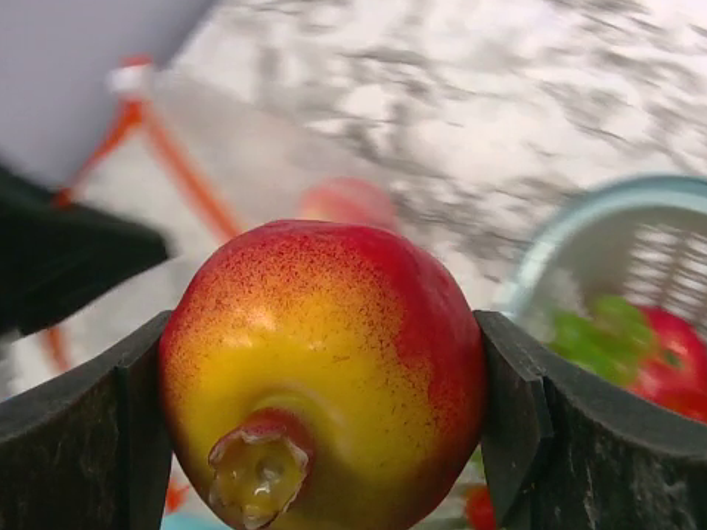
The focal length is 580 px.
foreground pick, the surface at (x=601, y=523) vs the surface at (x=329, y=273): The surface at (x=601, y=523)
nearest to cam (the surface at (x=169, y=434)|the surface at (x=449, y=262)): The surface at (x=169, y=434)
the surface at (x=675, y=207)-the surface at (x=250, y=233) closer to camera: The surface at (x=250, y=233)
